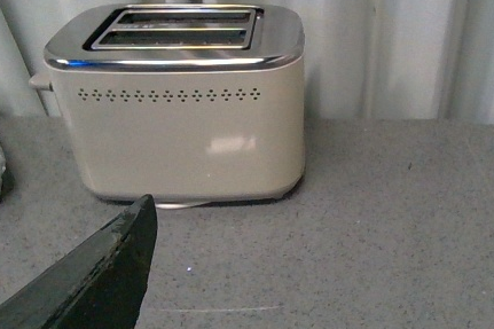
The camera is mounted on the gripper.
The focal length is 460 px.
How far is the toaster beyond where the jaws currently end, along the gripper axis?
Approx. 0.291 m.

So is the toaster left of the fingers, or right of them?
For the toaster, it's left.

